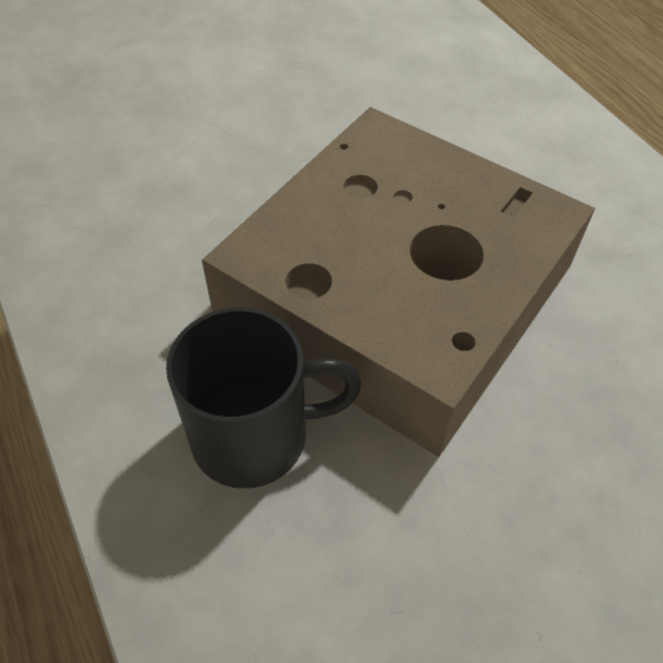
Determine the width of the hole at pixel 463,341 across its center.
1.5 cm
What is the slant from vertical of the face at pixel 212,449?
0 degrees
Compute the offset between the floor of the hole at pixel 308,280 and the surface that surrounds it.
1.6 cm
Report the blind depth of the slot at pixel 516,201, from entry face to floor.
0.8 cm
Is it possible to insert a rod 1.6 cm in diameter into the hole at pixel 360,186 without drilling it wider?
Yep
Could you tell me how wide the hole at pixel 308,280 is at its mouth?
3.2 cm
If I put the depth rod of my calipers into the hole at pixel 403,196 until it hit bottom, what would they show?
0.4 cm
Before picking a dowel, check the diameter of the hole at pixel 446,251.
5.2 cm
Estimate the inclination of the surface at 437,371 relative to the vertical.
90 degrees
